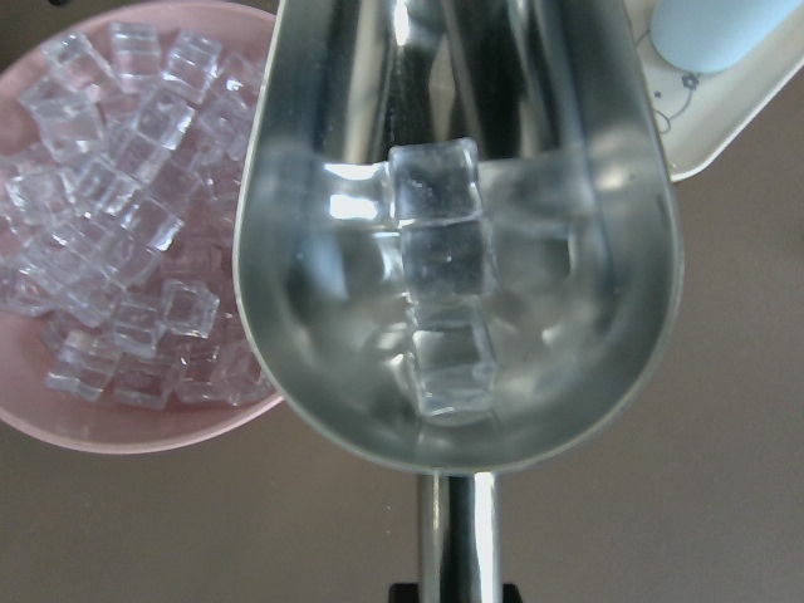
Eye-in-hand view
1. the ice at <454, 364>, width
1.8 centimetres.
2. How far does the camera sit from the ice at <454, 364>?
12.2 centimetres.
